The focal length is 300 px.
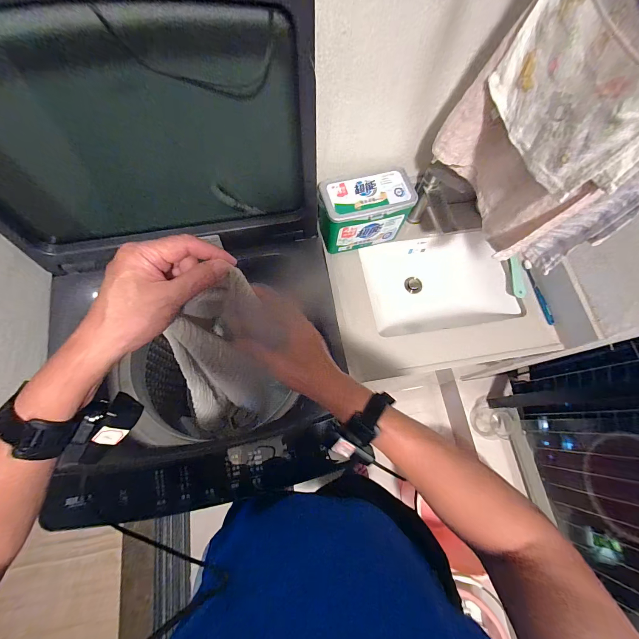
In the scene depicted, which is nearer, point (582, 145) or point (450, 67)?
point (582, 145)

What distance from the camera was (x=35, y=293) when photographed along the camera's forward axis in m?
0.594

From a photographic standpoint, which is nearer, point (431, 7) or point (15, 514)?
point (15, 514)

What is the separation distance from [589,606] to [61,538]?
5.588 feet

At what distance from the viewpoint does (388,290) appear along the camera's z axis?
1013 millimetres

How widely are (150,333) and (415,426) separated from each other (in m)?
0.305

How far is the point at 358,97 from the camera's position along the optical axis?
58.9 centimetres

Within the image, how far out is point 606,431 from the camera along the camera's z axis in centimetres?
101.4

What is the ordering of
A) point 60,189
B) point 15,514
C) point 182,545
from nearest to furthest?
point 15,514 → point 60,189 → point 182,545

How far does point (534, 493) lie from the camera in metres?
1.145

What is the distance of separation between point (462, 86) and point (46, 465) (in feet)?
2.789

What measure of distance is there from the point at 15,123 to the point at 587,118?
3.125 ft

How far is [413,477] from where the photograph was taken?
34.1 cm

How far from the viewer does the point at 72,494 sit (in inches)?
19.75

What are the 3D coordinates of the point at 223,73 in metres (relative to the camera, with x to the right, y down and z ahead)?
(-0.164, -0.420, 0.516)

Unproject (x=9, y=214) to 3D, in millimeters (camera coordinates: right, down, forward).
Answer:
(-537, -181, 523)

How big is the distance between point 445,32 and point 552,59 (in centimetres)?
18.8

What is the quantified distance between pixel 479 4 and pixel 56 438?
0.792m

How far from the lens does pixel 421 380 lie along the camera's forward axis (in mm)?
1472

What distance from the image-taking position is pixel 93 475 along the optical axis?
0.529m

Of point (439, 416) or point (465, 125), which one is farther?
point (439, 416)

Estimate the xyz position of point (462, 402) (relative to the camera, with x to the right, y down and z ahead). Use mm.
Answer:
(608, 352, 1281)

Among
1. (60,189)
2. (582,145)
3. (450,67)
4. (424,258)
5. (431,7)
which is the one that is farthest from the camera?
(424,258)
